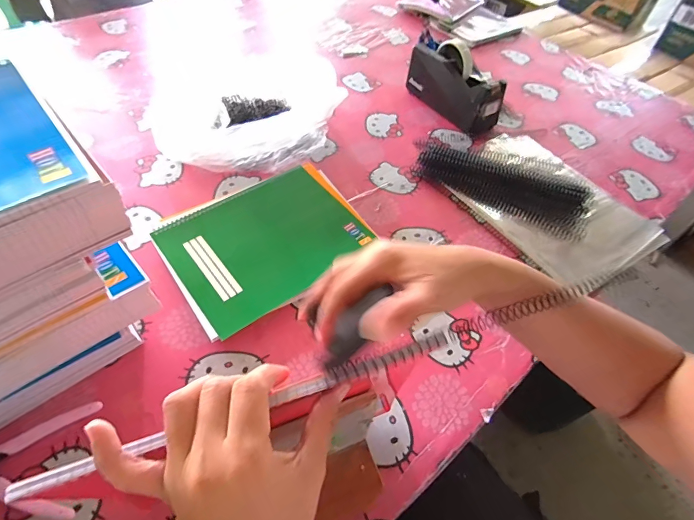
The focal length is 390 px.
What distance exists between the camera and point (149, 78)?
809mm

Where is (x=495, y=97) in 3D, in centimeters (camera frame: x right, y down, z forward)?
(26.8, -29.4, 70.4)

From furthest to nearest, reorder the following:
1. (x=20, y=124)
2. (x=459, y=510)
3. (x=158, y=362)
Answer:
(x=459, y=510) → (x=158, y=362) → (x=20, y=124)

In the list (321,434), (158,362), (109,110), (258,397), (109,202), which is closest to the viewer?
(258,397)

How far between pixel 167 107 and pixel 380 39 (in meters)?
0.563

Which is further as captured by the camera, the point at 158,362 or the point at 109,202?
the point at 158,362

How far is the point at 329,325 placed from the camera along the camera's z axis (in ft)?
0.895

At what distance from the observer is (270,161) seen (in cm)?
63.6

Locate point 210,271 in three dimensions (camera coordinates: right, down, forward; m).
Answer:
(-0.175, 0.014, 0.499)

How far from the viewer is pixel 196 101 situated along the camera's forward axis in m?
0.727

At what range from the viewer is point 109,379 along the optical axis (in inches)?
16.73

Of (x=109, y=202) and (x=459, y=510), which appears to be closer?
(x=109, y=202)

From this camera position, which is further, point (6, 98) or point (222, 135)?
point (222, 135)

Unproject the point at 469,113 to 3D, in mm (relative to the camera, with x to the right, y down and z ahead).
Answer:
(227, -272, 723)

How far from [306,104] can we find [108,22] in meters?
0.648

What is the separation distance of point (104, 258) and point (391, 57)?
0.807 metres

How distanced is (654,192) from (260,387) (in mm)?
777

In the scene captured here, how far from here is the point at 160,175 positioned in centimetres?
61.9

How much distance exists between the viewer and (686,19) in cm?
193.1

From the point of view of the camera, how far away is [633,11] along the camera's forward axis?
6.986 ft

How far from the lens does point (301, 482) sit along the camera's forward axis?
208mm

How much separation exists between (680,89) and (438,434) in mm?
2626

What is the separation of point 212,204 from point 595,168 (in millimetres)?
672
